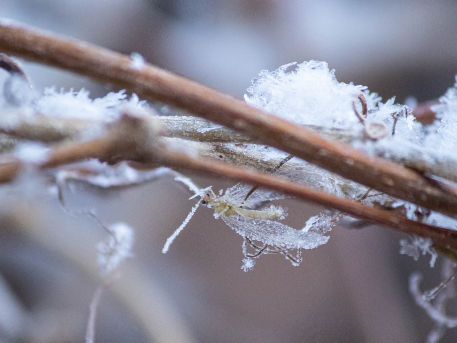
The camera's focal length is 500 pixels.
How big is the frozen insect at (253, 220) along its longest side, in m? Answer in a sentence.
In real life, the frozen insect at (253, 220) is about 0.016 m long.
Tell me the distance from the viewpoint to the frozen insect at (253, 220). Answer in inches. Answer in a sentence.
The frozen insect at (253, 220) has a depth from the camera of 2.3 in.
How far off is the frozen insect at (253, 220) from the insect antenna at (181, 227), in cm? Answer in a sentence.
The direct distance between the insect antenna at (181, 227) and the frozen insect at (253, 220) works out to 0.9 cm.
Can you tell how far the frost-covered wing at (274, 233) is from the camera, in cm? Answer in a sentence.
The frost-covered wing at (274, 233) lies at roughly 5.8 cm from the camera.
